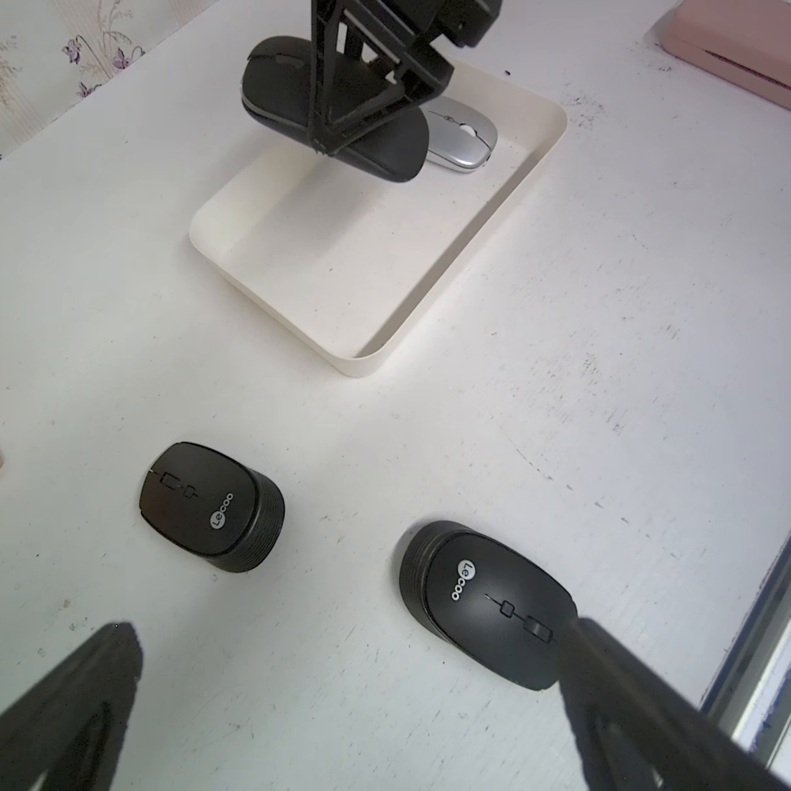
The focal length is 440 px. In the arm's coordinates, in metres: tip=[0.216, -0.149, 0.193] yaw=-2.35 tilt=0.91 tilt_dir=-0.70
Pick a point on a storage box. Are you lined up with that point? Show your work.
Storage box: at (340, 275)
Where the gripper would land, going straight down: (382, 621)
Error right in the image ≈ -0.026 m
Error up in the image ≈ 0.236 m
Image right, in the arm's axes = (cos(yaw), sin(yaw)) = (cos(-2.35), sin(-2.35)) = (-0.703, -0.711)
Image up, in the arm's axes = (-sin(yaw), cos(yaw)) = (0.711, -0.703)
Move = error right × image right + error up × image up = -0.026 × (-0.703, -0.711) + 0.236 × (0.711, -0.703) = (0.186, -0.147) m
Target = tip + move = (0.216, -0.149) + (0.186, -0.147) = (0.402, -0.296) m
Length of the move = √(0.186² + (-0.147)²) = 0.237 m
Lined up (within 0.02 m)? 0.237 ≥ 0.02, so no
